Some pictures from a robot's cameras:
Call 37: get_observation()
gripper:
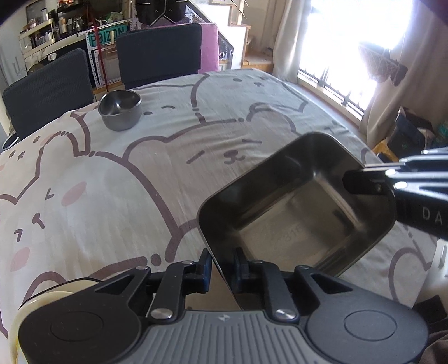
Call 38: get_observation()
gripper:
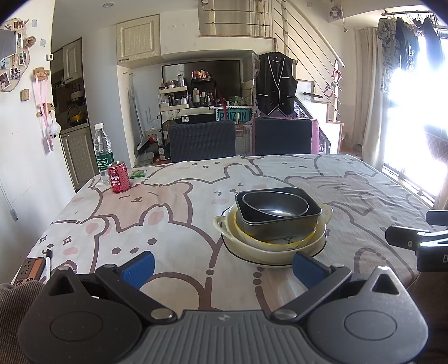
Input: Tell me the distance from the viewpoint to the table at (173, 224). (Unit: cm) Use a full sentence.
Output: The distance from the camera to the table at (173, 224) is 47 centimetres.
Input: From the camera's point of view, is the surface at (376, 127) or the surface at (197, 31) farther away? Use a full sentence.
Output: From the camera's viewpoint, the farther of the surface at (197, 31) and the surface at (376, 127) is the surface at (376, 127).
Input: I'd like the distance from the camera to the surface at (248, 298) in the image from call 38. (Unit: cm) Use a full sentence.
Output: The distance from the camera to the surface at (248, 298) in the image from call 38 is 30 centimetres.
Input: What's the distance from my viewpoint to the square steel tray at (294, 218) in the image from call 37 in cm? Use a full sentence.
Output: The distance from the camera to the square steel tray at (294, 218) in the image from call 37 comes out to 18 centimetres.
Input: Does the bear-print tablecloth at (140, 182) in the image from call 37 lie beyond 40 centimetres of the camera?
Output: no
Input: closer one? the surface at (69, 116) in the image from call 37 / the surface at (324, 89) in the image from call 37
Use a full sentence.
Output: Comparing the surface at (69, 116) in the image from call 37 with the surface at (324, 89) in the image from call 37, the nearer to the camera is the surface at (69, 116) in the image from call 37.
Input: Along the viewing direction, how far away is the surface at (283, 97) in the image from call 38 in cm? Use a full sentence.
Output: The surface at (283, 97) in the image from call 38 appears at a camera distance of 198 centimetres.
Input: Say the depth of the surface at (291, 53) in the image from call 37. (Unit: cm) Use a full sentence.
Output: The camera is separated from the surface at (291, 53) in the image from call 37 by 203 centimetres.
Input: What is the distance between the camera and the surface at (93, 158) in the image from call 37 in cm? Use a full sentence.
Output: The surface at (93, 158) in the image from call 37 appears at a camera distance of 30 centimetres.
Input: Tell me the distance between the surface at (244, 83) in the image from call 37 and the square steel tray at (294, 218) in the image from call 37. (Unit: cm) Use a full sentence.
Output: The segment joining the surface at (244, 83) in the image from call 37 and the square steel tray at (294, 218) in the image from call 37 has a length of 46 centimetres.
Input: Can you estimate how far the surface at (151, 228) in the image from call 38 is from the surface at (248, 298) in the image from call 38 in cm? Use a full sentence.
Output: The distance from the surface at (248, 298) in the image from call 38 to the surface at (151, 228) in the image from call 38 is 28 centimetres.
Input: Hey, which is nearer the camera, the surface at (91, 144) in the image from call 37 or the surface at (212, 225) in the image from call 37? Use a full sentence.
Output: Depth-wise, of the surface at (91, 144) in the image from call 37 and the surface at (212, 225) in the image from call 37, the nearer is the surface at (212, 225) in the image from call 37.
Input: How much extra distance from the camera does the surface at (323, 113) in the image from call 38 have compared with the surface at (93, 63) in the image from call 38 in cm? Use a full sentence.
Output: The surface at (323, 113) in the image from call 38 is more remote from the camera than the surface at (93, 63) in the image from call 38 by 62 centimetres.
